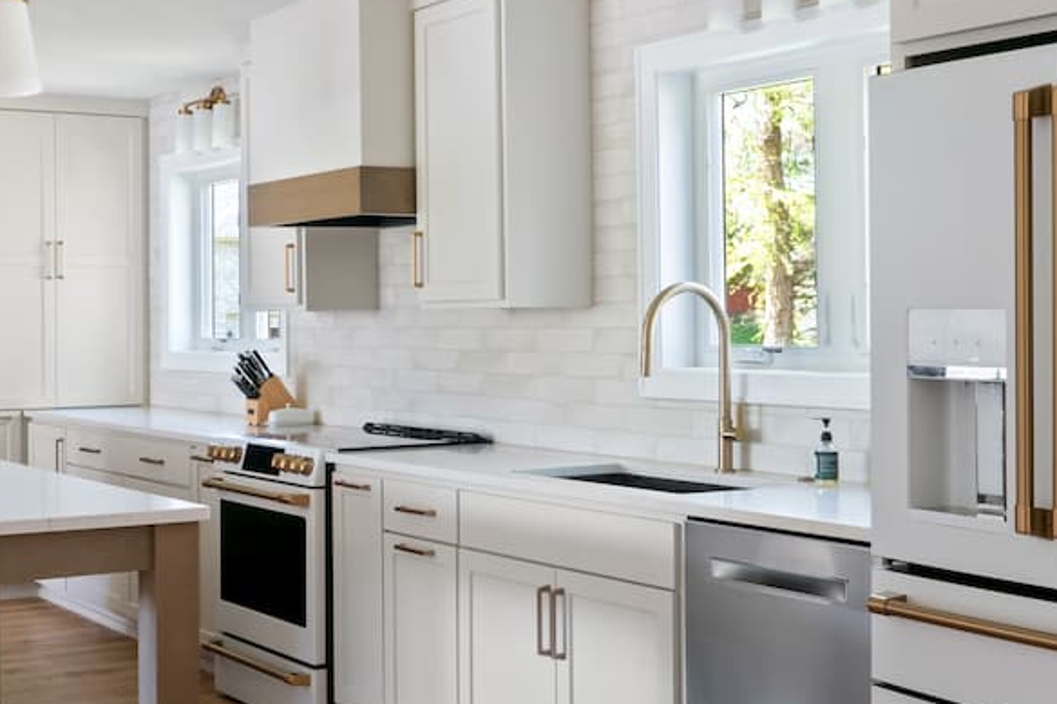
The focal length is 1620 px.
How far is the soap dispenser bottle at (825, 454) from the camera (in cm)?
395.9
